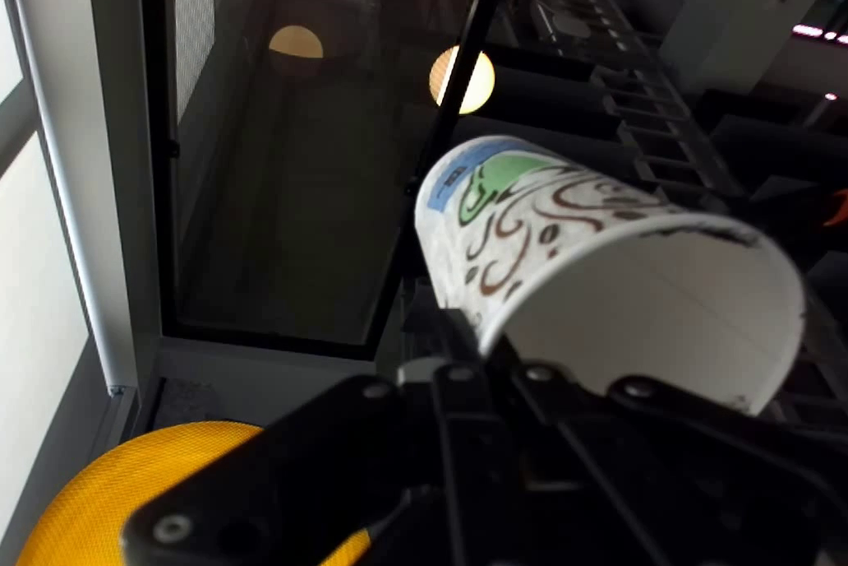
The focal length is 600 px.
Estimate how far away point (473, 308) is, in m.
0.154
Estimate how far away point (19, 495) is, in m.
1.097
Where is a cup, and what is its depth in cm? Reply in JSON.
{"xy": [545, 210], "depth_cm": 15.4}
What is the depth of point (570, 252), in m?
0.137
